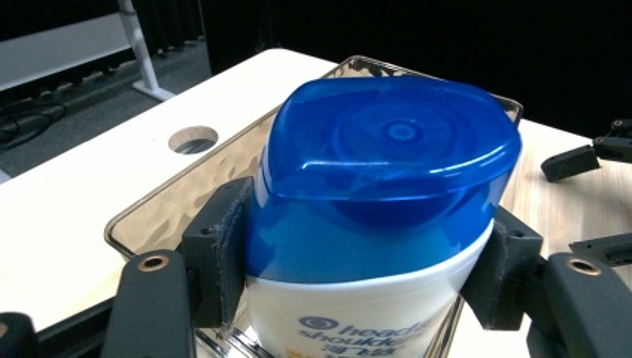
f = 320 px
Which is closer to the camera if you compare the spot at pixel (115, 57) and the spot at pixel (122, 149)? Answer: The spot at pixel (122, 149).
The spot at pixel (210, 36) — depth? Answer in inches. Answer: 53 inches.
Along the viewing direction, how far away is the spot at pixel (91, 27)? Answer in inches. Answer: 52 inches.
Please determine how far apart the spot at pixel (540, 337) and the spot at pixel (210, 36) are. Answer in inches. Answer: 59 inches.
